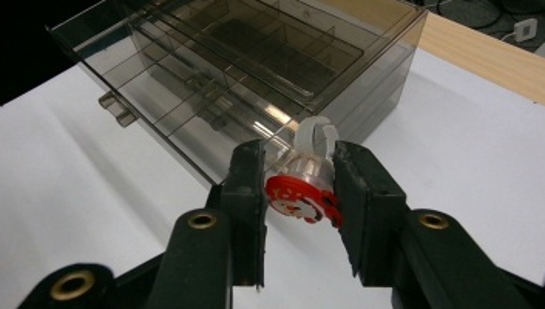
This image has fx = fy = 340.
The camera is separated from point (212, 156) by 30.4 centimetres.
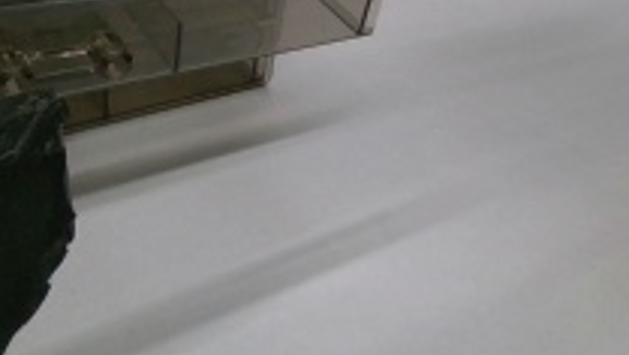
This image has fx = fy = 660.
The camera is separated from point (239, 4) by 19.2 centimetres.
